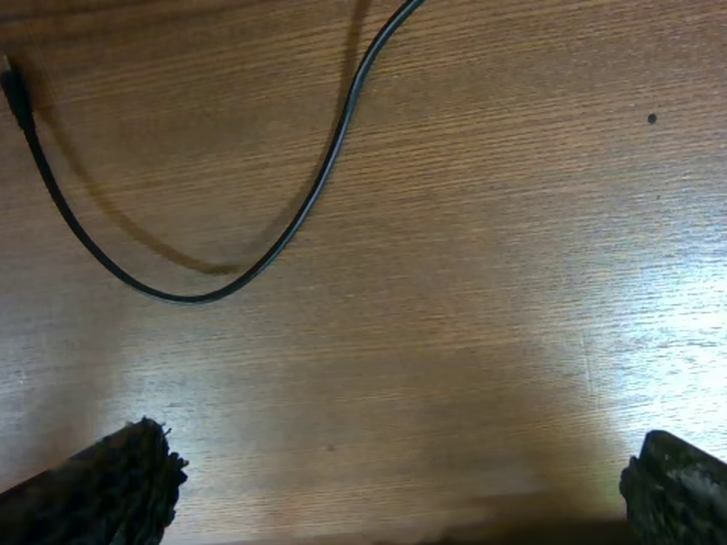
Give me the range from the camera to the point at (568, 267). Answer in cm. 23.7 centimetres
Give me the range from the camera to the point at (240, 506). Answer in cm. 31.6 centimetres
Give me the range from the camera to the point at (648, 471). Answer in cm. 8.6 centimetres
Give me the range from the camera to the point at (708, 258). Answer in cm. 22.5 centimetres
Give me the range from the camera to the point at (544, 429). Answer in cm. 26.8 centimetres
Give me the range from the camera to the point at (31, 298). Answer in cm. 28.8 centimetres
